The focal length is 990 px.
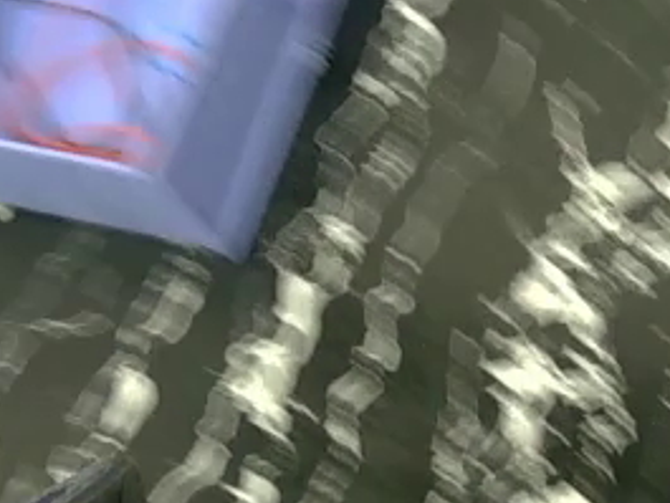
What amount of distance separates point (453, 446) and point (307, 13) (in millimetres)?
203

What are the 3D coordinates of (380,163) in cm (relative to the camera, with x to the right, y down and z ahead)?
(2.0, -3.6, 41.8)

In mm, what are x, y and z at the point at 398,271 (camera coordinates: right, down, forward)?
(26, 8, 395)

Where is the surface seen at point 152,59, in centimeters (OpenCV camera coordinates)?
(-8.1, -8.6, 47.0)

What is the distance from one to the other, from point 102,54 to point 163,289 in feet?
0.410

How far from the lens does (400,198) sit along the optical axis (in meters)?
0.408

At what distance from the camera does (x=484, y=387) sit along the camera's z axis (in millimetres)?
364

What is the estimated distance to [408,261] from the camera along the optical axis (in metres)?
0.395

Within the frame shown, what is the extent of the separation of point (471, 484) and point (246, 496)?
0.285 ft

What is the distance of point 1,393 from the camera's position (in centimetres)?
42.6

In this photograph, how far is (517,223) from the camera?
1.274 feet

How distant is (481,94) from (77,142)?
183 millimetres

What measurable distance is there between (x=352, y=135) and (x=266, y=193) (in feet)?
0.144

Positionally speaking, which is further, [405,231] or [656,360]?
[405,231]

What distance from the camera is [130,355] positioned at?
41.6 centimetres

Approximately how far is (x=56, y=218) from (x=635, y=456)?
271 millimetres

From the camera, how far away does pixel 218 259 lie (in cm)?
42.2

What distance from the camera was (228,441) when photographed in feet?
1.267

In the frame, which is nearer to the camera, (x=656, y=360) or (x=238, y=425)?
(x=656, y=360)

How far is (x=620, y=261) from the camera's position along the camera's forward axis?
0.369m
